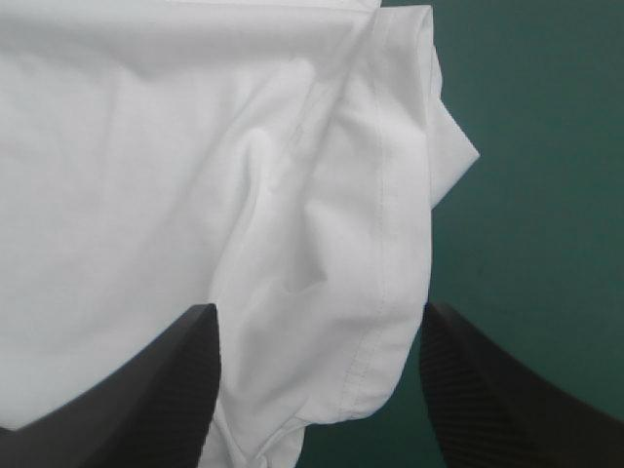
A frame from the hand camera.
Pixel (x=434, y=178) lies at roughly 22.6 cm from the camera.
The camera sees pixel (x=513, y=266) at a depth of 22.4 cm.
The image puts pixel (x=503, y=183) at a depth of 22.2 cm.
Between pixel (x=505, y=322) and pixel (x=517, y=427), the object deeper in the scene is pixel (x=505, y=322).
